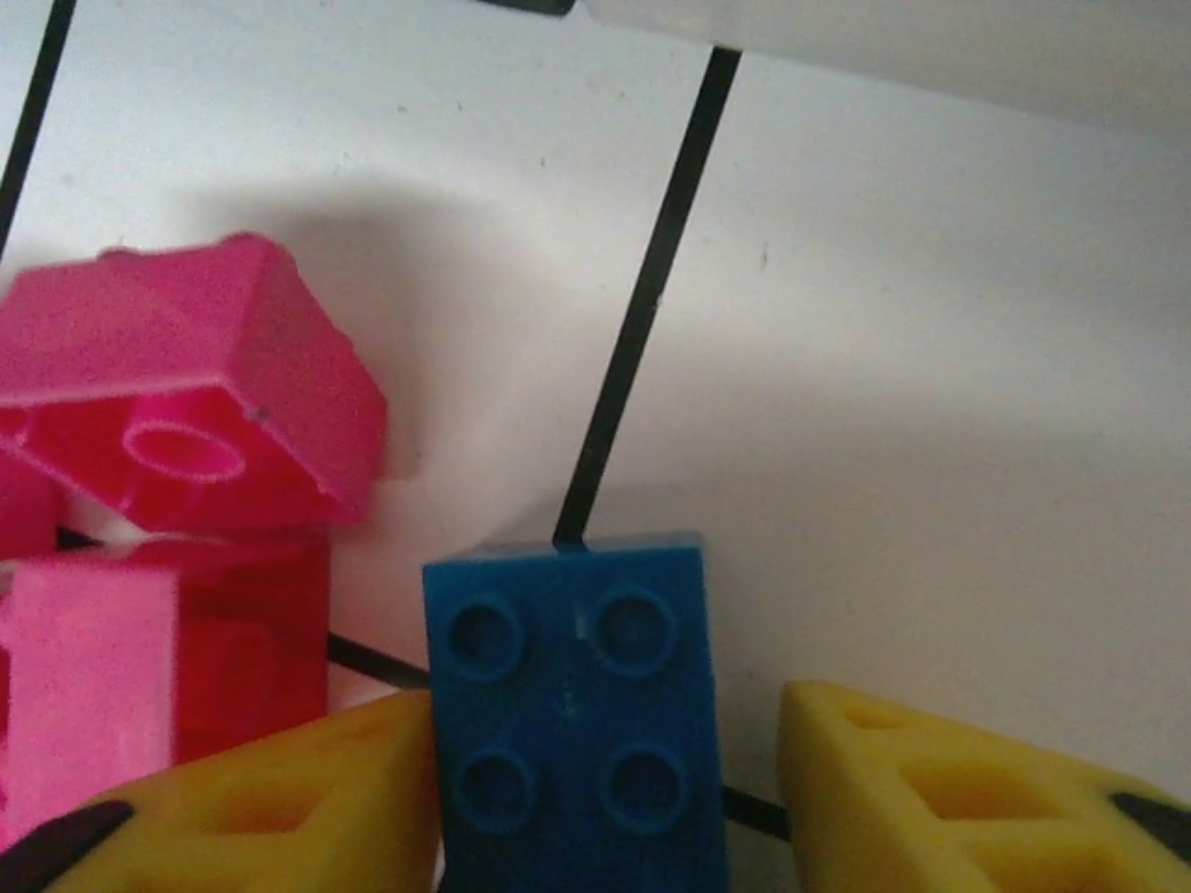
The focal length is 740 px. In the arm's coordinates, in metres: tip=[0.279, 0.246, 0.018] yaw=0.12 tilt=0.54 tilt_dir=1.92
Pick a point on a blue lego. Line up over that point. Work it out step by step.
Blue lego: pixel (577, 717)
Spot straight below the gripper: (611, 725)
Offset right in the picture ≈ -0.002 m
Offset up in the picture ≈ 0.005 m
Picture right, in the arm's axes = (cos(yaw), sin(yaw)) = (cos(0.12), sin(0.12)) = (0.993, 0.120)
Picture up, in the arm's axes = (-sin(yaw), cos(yaw)) = (-0.120, 0.993)
Move = offset right × picture right + offset up × picture up = -0.002 × (0.993, 0.120) + 0.005 × (-0.120, 0.993) = (-0.003, 0.005) m
New position = tip + move = (0.279, 0.246) + (-0.003, 0.005) = (0.276, 0.251) m
Length of the move = √((-0.003)² + 0.005²) = 0.006 m
Lined up to begin with (within 0.02 m)? 0.006 < 0.02, so yes
